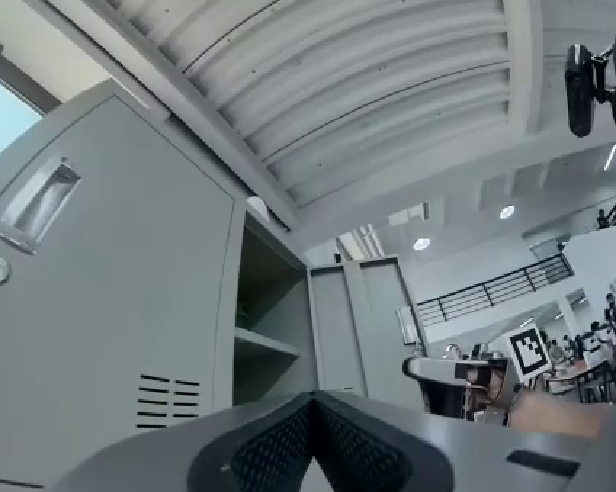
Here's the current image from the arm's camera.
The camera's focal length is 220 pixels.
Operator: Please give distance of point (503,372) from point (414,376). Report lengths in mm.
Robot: 113 mm
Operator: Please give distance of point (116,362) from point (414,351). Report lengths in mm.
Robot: 496 mm
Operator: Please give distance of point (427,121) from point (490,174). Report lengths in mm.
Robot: 578 mm
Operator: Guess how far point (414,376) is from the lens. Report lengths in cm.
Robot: 22.6 cm
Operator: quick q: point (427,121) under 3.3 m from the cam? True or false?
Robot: true
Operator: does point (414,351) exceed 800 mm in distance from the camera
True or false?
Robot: false
